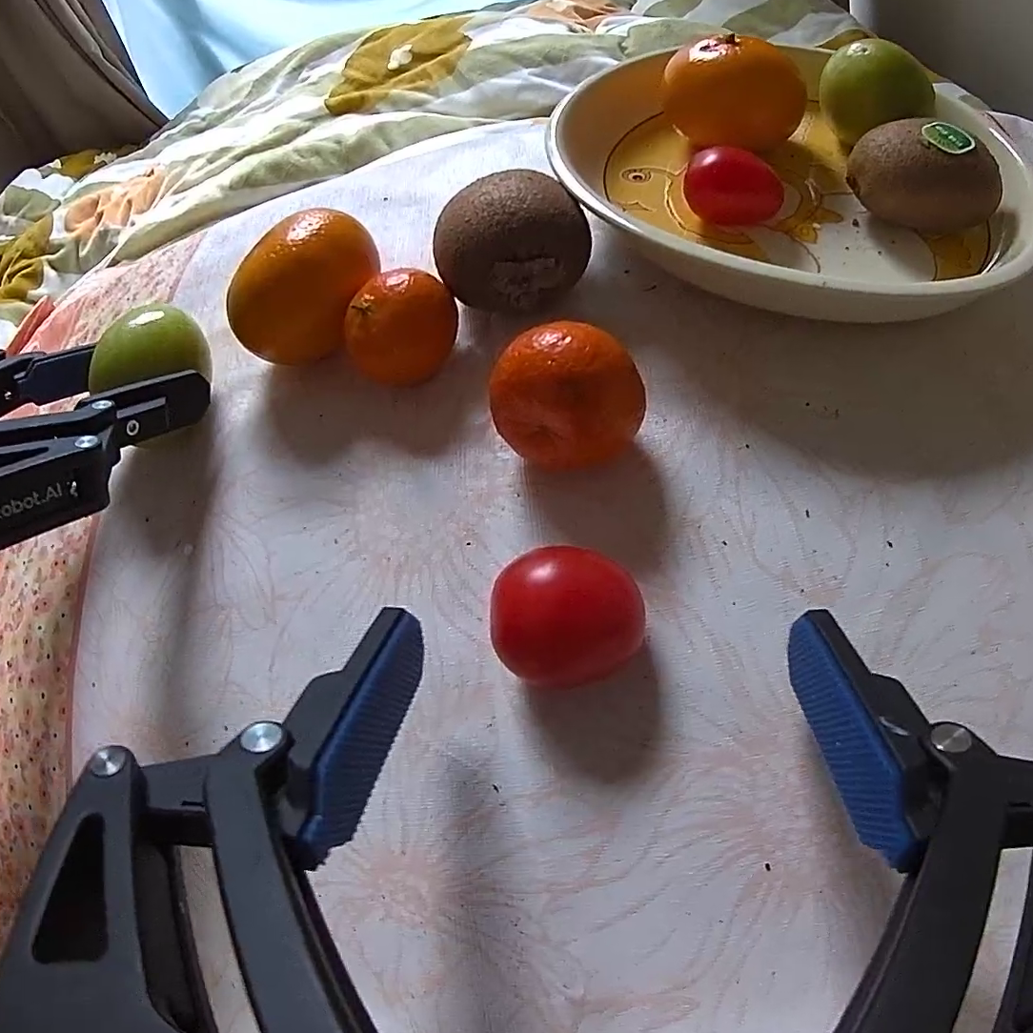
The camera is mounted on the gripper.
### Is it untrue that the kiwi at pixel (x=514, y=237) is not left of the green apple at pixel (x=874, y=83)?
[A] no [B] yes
B

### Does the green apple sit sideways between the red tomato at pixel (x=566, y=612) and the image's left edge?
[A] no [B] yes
A

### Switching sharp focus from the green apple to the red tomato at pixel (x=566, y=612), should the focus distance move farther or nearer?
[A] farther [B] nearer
B

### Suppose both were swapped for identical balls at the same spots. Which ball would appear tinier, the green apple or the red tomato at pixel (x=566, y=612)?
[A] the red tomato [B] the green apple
B

